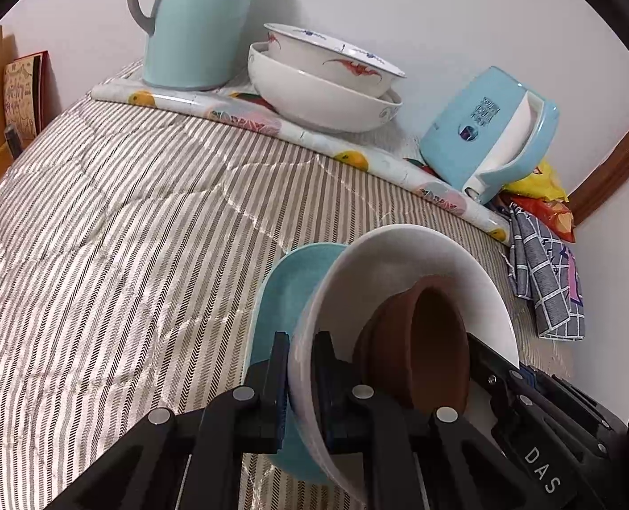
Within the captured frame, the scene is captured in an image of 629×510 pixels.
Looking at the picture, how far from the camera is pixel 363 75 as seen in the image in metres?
0.222

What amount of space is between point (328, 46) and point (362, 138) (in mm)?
152

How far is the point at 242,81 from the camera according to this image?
1.043ft

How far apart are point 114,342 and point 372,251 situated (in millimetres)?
152

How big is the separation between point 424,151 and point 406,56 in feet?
0.522

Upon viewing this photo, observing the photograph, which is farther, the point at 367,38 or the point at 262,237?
the point at 367,38

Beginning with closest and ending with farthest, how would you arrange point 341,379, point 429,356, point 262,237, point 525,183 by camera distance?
1. point 341,379
2. point 429,356
3. point 262,237
4. point 525,183

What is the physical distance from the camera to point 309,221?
0.747ft

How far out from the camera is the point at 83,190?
16.2cm

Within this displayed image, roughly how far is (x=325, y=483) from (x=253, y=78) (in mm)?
337

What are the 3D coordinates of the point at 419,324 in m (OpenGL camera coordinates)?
(0.051, -0.033, -0.123)

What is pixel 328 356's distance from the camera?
8.8 cm

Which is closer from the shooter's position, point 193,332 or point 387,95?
point 193,332

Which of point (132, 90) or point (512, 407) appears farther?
point (132, 90)

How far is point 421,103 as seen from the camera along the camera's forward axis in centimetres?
38.8

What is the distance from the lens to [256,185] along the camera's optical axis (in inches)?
8.92

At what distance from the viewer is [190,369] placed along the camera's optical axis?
0.136 m

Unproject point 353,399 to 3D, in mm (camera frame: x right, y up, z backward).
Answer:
(12, -42, -72)

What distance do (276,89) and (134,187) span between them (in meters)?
0.159

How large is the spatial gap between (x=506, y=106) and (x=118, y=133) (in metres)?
0.444

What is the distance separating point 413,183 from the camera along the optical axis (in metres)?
0.291

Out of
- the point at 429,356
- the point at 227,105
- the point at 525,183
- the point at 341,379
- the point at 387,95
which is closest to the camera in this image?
the point at 341,379

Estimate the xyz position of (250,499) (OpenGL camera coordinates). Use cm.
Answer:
(-3.4, -13.7, -10.5)
